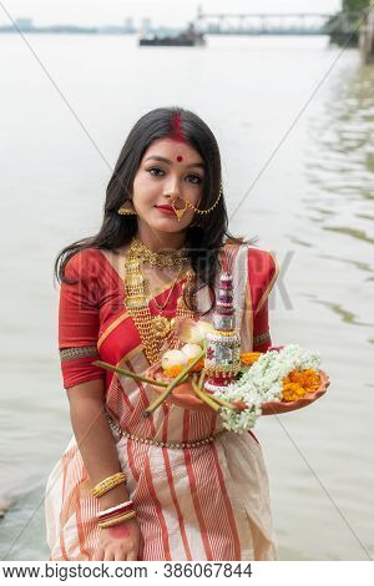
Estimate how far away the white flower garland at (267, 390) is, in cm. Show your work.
Edges: (223, 426), (310, 351)
Real size ~ 18.5 cm
Size in the image = sqrt((310 - 223)**2 + (426 - 351)**2) = 115 px
Focal length ~ 1070 px
Distance from the camera = focal length * real size / size in the image = 1070 * 18.5 / 115 = 172.1 cm
